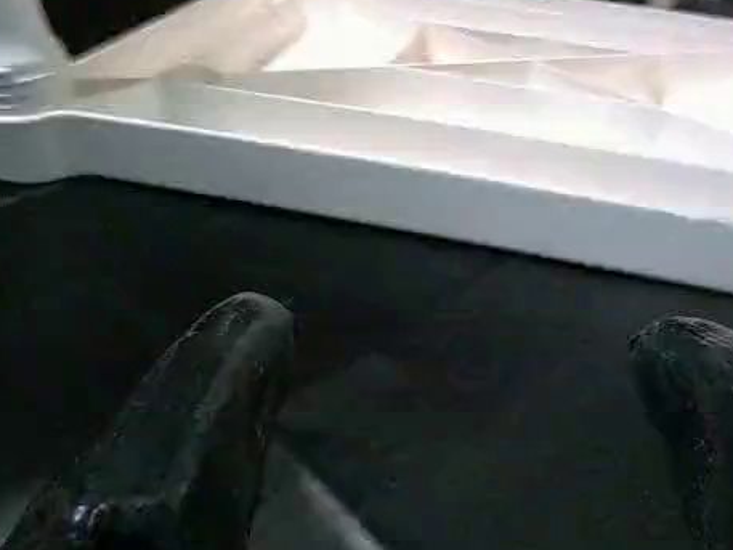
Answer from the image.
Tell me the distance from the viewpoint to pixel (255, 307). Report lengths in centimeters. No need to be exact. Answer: ~9 centimeters
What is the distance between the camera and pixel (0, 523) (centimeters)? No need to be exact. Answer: ~18 centimeters
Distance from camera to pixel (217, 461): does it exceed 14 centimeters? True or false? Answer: False
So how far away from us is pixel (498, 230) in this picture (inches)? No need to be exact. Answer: ~11 inches
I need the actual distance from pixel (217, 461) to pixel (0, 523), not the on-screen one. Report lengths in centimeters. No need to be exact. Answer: ~15 centimeters
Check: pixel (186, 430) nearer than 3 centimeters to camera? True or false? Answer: False
